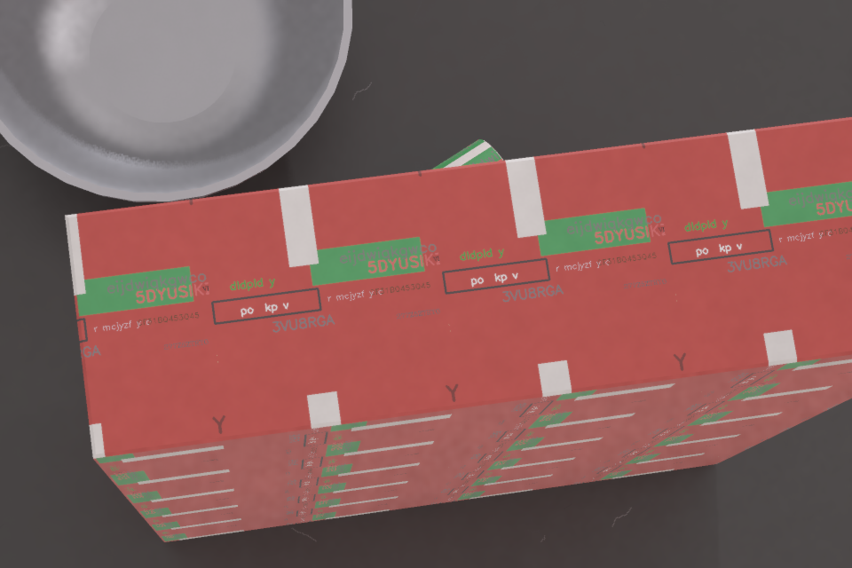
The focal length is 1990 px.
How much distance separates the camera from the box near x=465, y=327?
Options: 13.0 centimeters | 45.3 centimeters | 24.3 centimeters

45.3 centimeters

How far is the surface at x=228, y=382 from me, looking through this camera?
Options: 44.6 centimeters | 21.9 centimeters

44.6 centimeters

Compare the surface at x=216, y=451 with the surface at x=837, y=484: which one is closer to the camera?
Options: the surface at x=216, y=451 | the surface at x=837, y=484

the surface at x=216, y=451

